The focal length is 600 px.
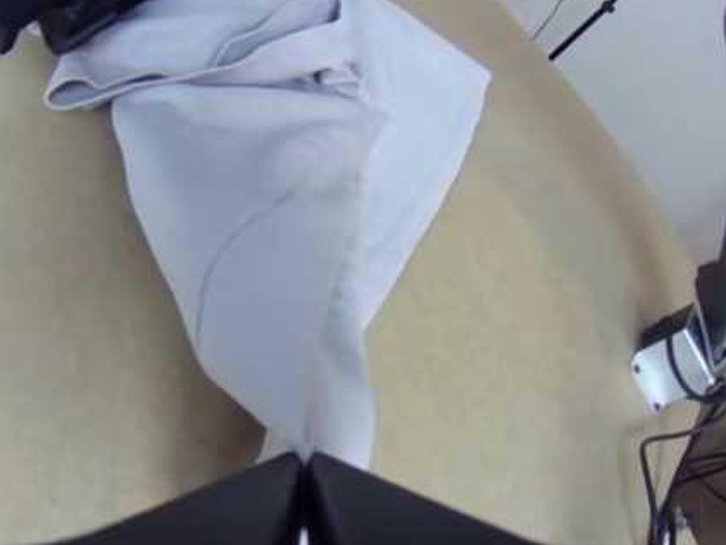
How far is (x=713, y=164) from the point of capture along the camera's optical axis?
1.625 meters

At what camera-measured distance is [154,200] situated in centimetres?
25.6

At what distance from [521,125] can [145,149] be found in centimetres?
42.2

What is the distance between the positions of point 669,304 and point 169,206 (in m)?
0.556

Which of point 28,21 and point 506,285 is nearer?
point 28,21

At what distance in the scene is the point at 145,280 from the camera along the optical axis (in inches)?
10.61

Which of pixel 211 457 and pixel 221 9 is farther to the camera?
pixel 221 9

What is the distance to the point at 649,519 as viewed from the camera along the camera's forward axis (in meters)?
0.411

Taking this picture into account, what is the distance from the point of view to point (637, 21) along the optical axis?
1444 millimetres

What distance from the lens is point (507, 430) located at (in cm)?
36.1

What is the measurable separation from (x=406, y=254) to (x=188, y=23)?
192mm

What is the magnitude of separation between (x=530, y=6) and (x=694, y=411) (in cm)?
142.4

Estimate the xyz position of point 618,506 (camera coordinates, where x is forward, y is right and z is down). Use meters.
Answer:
(0.394, 0.195, 0.171)

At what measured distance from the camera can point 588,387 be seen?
43.3 cm

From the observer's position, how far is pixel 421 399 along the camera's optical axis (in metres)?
0.332

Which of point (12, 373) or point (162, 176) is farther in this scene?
point (162, 176)

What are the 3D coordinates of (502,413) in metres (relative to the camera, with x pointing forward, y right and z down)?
(0.365, 0.090, 0.088)
